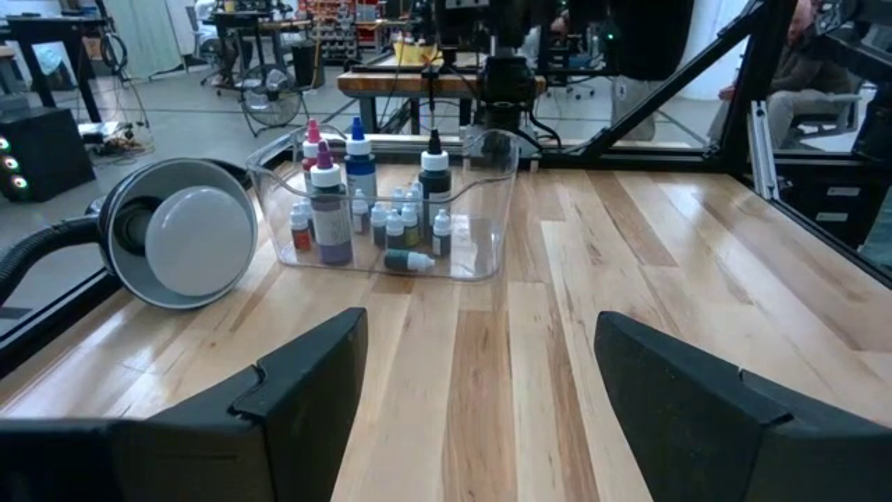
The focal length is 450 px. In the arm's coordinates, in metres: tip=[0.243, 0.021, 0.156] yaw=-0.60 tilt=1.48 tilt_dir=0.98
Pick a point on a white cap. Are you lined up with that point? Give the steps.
White cap: pixel (441, 222)
Where the gripper would land, going straight down: below the picture
Error right in the picture ≈ -0.022 m
Error up in the picture ≈ 0.292 m
Picture right, in the arm's axes = (cos(yaw), sin(yaw)) = (cos(-0.60), sin(-0.60)) = (0.825, -0.565)
Picture up, in the arm's axes = (-sin(yaw), cos(yaw)) = (0.565, 0.825)
Move = error right × picture right + error up × picture up = -0.022 × (0.825, -0.565) + 0.292 × (0.565, 0.825) = (0.147, 0.253) m
Goal = tip + move = (0.243, 0.021) + (0.147, 0.253) = (0.390, 0.274) m
Length of the move = √(0.147² + 0.253²) = 0.293 m
Lined up (within 0.02 m)? 0.293 ≥ 0.02, so no
